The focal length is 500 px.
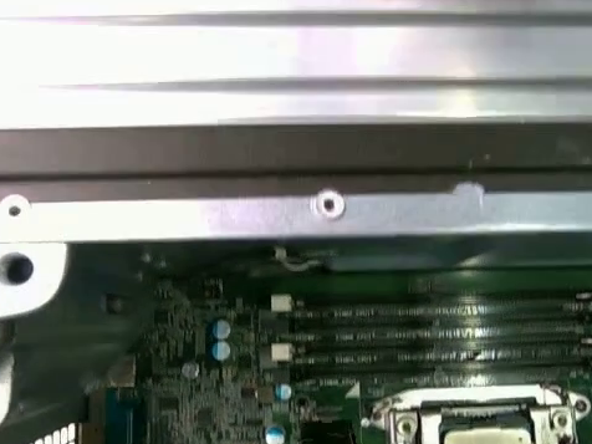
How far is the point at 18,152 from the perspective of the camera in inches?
3.09

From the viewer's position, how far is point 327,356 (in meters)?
0.220

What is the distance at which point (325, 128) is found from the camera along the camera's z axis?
0.268 ft

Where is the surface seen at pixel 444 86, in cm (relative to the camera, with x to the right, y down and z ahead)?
(8.1, -7.4, 27.2)

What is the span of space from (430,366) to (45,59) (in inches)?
9.76

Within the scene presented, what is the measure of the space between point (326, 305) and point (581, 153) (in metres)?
0.155

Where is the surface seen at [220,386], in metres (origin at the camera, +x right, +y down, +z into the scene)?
(-0.034, 0.074, 0.217)

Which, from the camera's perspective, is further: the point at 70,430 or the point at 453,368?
the point at 453,368

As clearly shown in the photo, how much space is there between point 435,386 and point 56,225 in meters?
0.188

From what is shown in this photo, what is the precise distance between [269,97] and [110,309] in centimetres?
16.0

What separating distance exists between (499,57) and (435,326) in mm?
157

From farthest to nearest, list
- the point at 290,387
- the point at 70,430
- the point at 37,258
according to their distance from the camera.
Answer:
1. the point at 290,387
2. the point at 70,430
3. the point at 37,258

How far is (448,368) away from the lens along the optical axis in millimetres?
220

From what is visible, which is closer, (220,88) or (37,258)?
(37,258)

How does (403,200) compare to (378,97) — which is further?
(378,97)

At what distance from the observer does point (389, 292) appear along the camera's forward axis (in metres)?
0.227

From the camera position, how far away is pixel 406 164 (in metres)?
0.081

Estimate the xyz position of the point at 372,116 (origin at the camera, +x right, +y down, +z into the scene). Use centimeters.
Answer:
(4.1, -5.6, 26.6)

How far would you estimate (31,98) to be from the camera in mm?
257

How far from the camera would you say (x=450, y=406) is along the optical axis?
0.215 meters

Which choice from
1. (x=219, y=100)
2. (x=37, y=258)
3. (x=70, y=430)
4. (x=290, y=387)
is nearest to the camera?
(x=37, y=258)

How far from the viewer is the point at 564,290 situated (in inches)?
8.99

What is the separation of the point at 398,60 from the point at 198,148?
221mm
